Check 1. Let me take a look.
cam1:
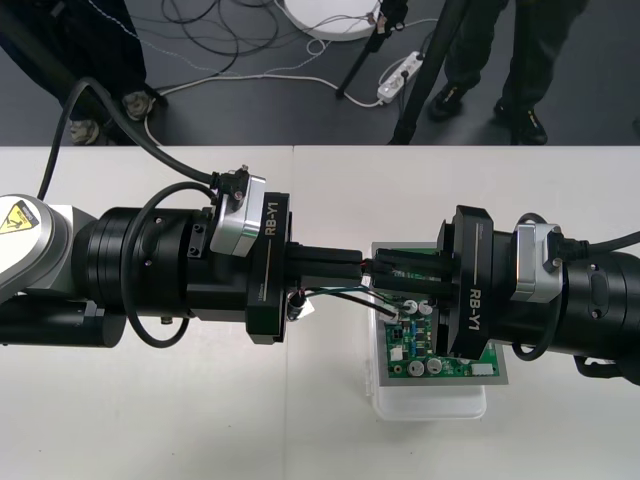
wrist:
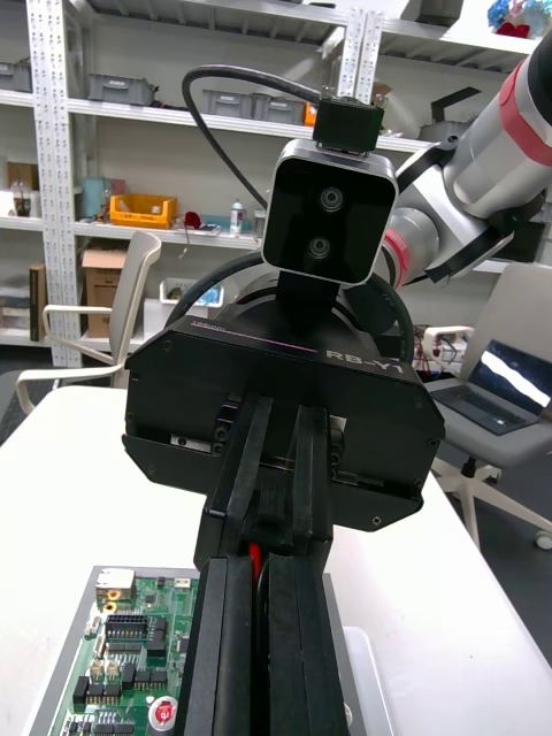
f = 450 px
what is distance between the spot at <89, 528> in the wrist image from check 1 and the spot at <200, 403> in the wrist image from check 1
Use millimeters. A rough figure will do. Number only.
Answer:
494
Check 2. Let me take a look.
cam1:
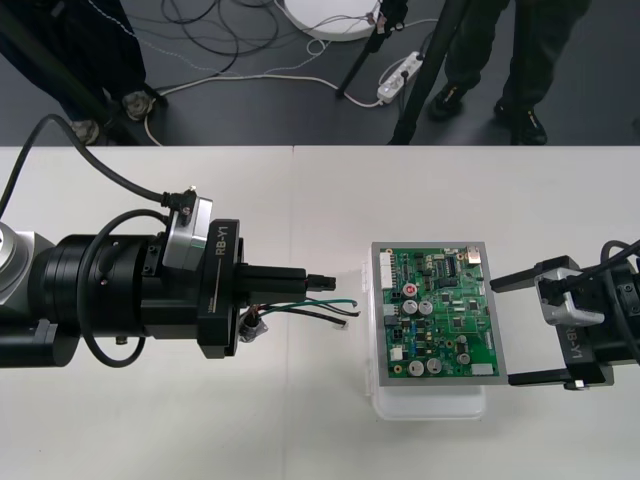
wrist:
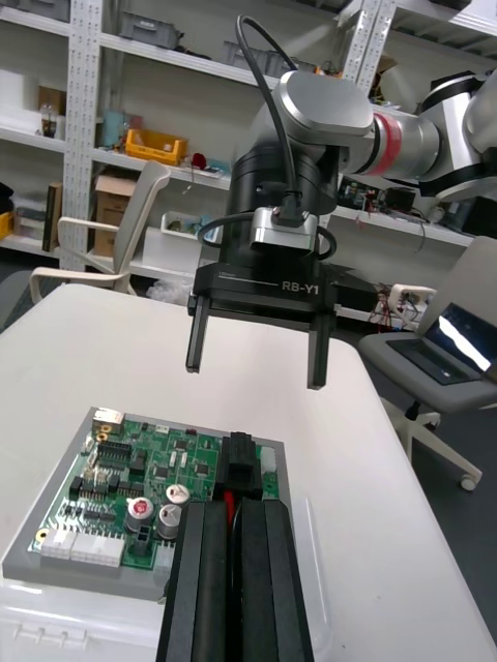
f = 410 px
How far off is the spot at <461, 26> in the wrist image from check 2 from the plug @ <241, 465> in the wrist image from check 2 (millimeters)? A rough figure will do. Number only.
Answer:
2809
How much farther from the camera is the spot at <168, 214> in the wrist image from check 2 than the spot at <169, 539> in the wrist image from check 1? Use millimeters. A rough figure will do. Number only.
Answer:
2127
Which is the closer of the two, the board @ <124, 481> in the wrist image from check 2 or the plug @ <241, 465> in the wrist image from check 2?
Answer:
plug
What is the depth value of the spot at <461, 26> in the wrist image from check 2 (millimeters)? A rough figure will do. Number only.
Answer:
2103
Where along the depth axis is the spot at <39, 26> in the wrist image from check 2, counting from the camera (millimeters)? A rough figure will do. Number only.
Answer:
2087
